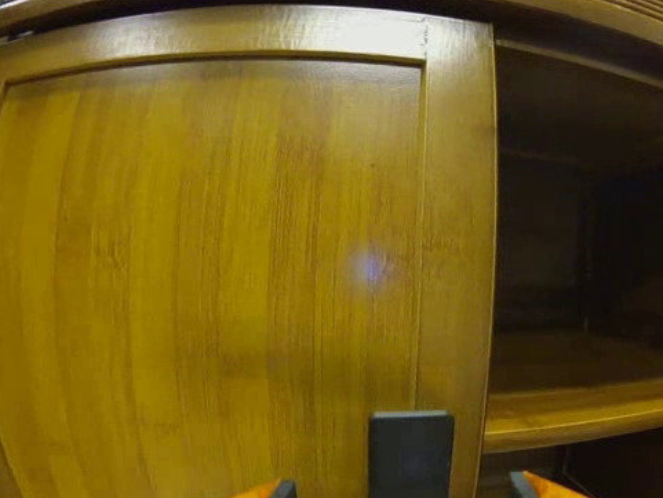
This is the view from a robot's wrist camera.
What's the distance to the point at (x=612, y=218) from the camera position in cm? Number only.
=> 46.1
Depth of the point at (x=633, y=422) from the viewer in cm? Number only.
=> 18.3
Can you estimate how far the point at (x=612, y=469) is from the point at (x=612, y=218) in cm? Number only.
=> 36.4
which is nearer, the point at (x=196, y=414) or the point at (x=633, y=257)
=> point at (x=196, y=414)
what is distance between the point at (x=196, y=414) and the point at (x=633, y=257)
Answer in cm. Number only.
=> 47.0
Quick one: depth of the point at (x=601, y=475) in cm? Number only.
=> 41.6
